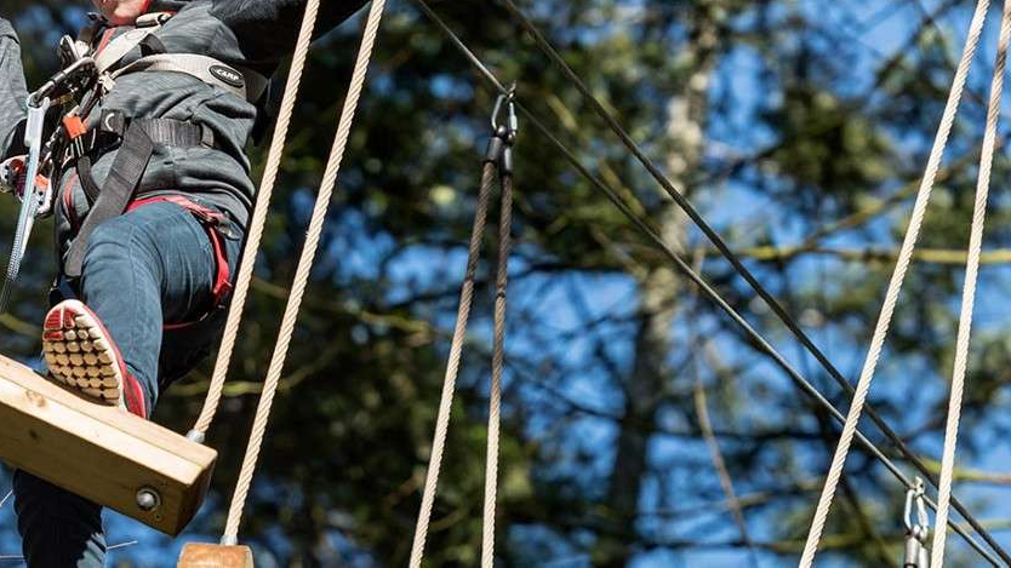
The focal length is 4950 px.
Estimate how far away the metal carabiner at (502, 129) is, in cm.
887.5
